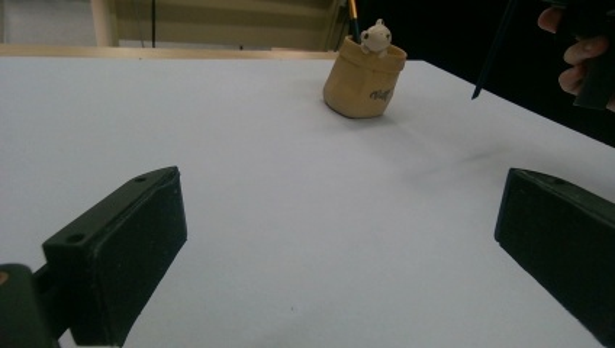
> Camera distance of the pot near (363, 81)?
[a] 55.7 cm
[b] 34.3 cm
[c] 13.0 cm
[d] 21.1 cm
b
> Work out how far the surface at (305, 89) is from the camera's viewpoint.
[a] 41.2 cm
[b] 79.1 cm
a
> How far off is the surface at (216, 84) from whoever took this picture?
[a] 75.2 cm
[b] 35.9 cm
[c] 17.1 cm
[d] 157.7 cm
b
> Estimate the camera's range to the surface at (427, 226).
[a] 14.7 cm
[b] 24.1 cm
b
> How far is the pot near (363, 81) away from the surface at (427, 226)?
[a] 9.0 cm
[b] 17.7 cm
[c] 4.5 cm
b
